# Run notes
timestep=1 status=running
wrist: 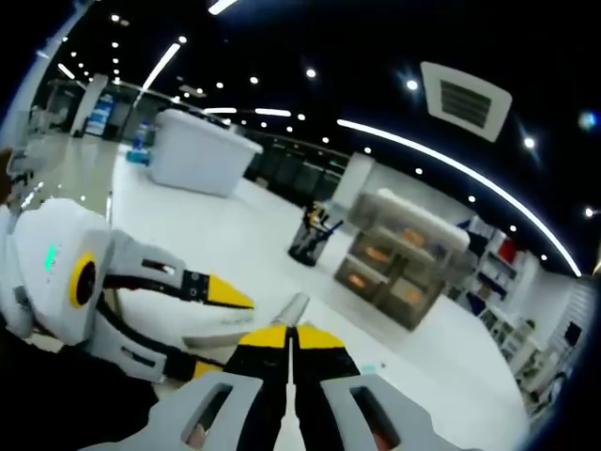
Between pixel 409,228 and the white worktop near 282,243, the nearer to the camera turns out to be pixel 409,228.
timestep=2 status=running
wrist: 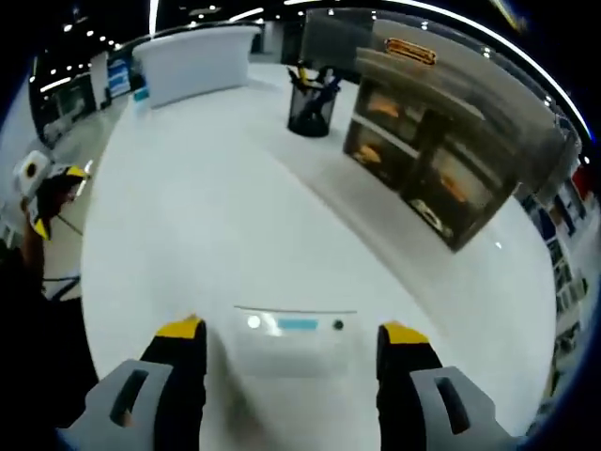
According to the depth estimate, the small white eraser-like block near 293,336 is 13 centimetres from the camera.
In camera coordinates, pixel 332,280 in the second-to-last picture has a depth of 45 centimetres.
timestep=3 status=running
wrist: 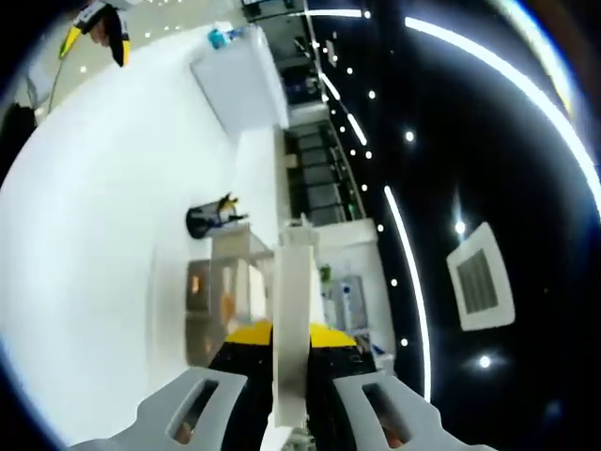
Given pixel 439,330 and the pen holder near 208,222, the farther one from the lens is pixel 439,330.
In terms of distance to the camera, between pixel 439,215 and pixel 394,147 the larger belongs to pixel 394,147.
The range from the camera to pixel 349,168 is 560 centimetres.
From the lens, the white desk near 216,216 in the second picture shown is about 19 centimetres away.
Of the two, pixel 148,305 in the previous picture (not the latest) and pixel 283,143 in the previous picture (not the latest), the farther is pixel 283,143 in the previous picture (not the latest).
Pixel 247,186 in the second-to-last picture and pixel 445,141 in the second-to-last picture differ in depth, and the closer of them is pixel 445,141 in the second-to-last picture.
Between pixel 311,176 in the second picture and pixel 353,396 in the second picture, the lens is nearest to pixel 353,396 in the second picture.
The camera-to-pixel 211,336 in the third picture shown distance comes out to 30 centimetres.
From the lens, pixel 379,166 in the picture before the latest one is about 24 centimetres away.
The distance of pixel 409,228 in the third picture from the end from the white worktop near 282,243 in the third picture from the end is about 35 centimetres.
